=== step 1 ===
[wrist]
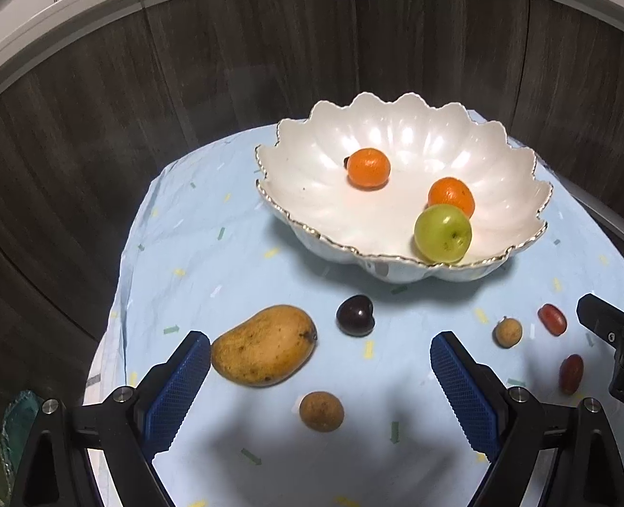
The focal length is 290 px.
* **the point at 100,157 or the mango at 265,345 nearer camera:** the mango at 265,345
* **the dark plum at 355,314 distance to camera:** 199 mm
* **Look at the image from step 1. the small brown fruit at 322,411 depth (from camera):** 155 mm
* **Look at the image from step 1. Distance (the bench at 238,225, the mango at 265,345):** 154 mm
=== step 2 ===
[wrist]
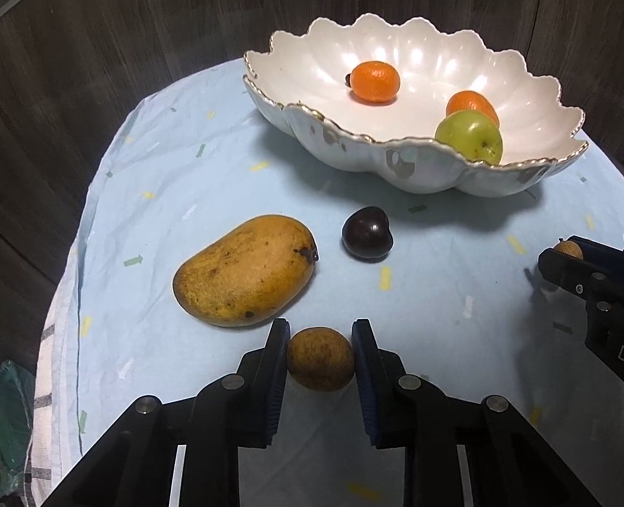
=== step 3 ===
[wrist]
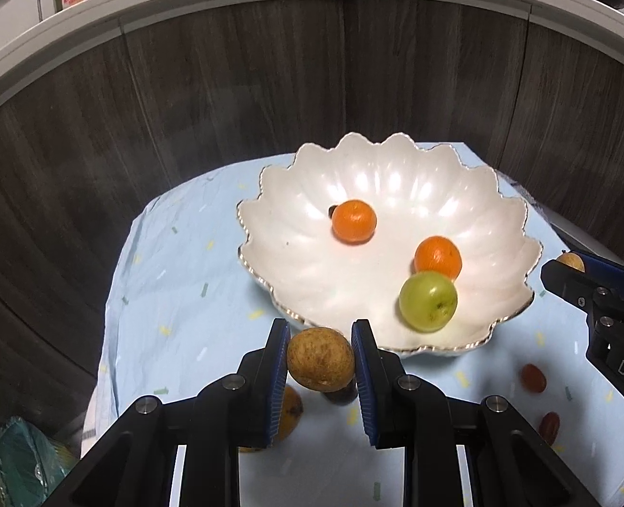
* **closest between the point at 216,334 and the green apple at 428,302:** the green apple at 428,302
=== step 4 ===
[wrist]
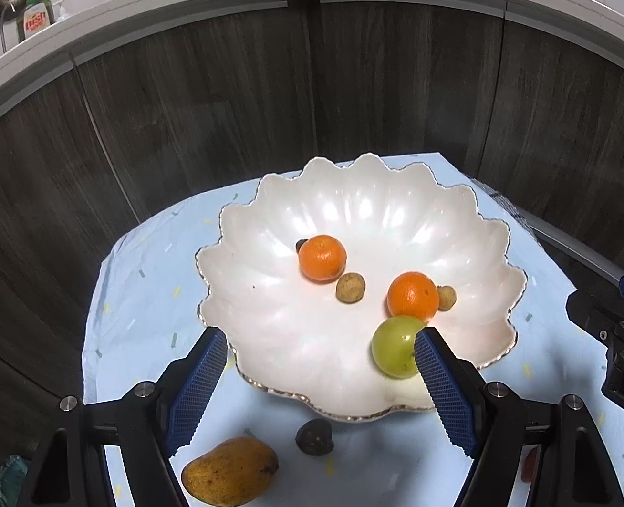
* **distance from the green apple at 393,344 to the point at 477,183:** 334 mm
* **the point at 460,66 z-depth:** 342 mm
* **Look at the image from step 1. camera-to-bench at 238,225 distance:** 295 mm
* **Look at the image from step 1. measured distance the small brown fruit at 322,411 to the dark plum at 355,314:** 72 mm
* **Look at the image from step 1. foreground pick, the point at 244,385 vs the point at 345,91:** the point at 244,385
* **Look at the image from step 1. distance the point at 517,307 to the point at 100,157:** 569 mm
